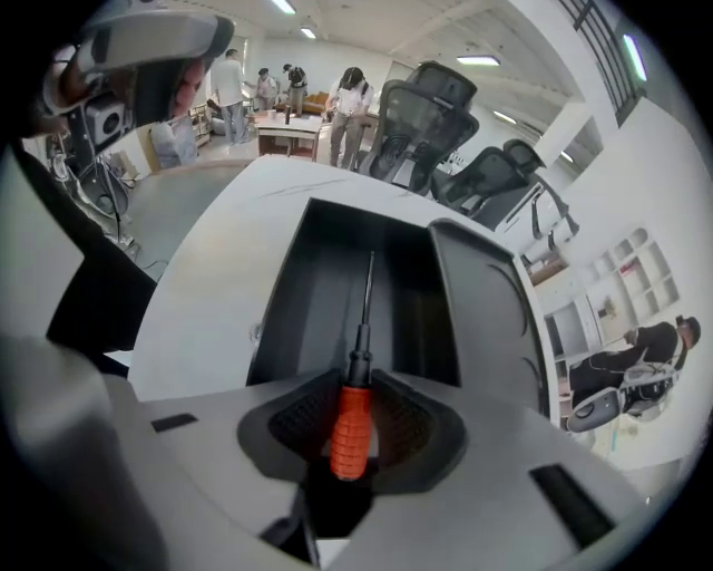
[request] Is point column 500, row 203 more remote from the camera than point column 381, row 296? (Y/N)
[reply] Y.
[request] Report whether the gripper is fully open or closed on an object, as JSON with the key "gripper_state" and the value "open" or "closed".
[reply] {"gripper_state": "closed"}
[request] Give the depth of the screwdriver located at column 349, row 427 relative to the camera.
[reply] 0.087 m.
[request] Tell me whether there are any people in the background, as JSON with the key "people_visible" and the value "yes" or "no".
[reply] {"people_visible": "yes"}
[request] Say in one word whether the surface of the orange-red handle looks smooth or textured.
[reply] Textured
